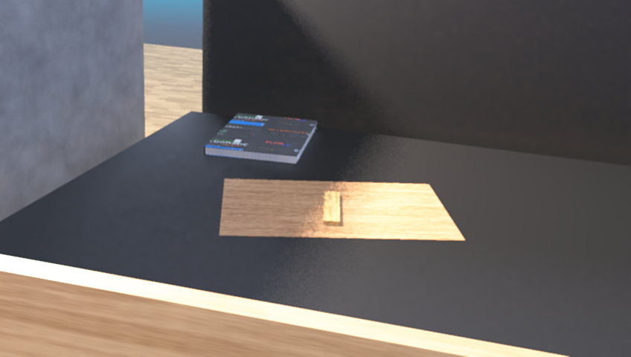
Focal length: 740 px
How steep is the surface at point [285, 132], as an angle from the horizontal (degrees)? 0°
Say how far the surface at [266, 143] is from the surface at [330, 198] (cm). 25 centimetres
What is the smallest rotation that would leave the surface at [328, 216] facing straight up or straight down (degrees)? 0°
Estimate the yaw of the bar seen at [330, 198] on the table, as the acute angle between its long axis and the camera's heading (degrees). 0°
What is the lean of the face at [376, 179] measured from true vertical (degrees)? 90°
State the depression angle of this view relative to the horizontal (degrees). 20°
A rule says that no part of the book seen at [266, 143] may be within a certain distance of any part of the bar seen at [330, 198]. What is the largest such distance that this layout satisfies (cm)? 14 centimetres
